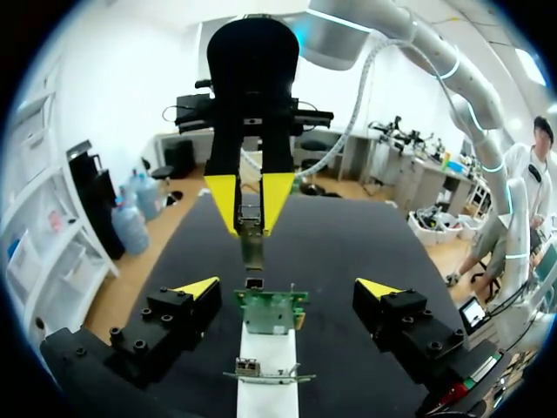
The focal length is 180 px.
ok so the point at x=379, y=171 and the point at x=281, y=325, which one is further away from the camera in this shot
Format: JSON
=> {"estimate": "point at x=379, y=171"}
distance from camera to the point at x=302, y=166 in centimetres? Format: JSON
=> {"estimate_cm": 208.7}
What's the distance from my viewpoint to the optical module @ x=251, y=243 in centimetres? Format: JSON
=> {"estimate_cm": 11.7}
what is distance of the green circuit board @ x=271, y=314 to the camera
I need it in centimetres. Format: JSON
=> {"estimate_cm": 17.5}
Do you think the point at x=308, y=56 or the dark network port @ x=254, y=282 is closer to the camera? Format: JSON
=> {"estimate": "dark network port @ x=254, y=282"}
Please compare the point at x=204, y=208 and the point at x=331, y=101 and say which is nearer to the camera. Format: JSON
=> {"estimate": "point at x=204, y=208"}
